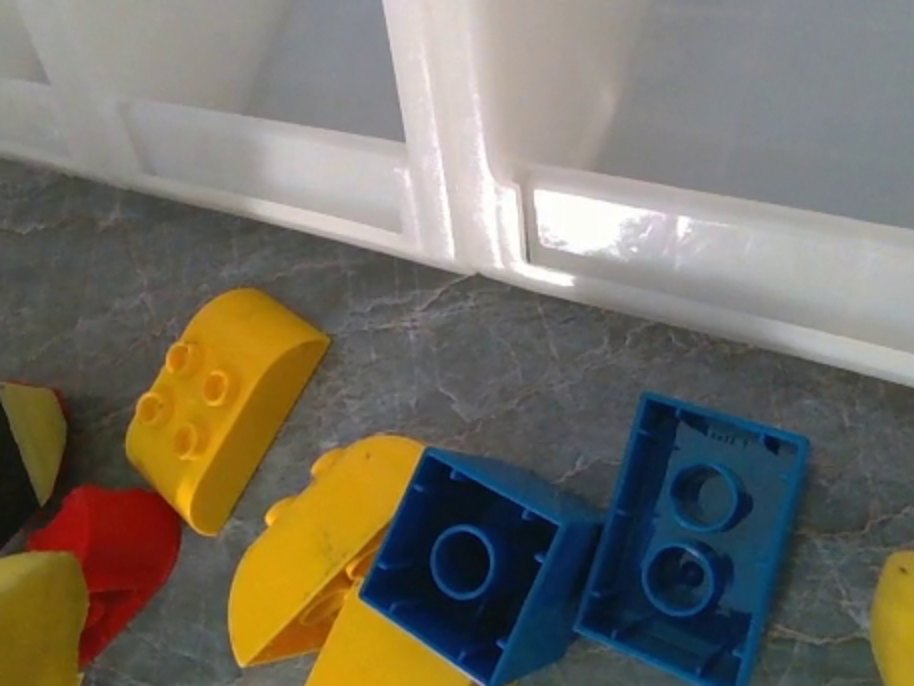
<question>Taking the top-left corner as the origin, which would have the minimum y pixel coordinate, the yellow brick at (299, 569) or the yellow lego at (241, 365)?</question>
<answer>The yellow lego.</answer>
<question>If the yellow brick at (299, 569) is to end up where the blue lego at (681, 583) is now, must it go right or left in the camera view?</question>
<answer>Right.</answer>
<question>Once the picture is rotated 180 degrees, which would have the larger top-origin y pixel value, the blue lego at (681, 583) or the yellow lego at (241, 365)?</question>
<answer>The yellow lego.</answer>
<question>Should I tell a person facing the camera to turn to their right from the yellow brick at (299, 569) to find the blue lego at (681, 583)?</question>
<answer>No.</answer>
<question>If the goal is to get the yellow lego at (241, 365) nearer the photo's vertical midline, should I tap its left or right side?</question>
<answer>Left.</answer>
